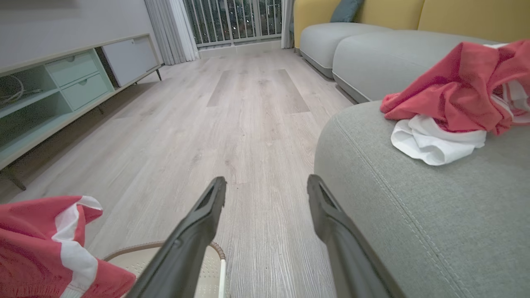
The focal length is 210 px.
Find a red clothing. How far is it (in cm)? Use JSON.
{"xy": [449, 94], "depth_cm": 26.3}
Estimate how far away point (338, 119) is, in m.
0.471
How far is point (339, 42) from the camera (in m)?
1.536
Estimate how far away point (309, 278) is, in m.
0.516
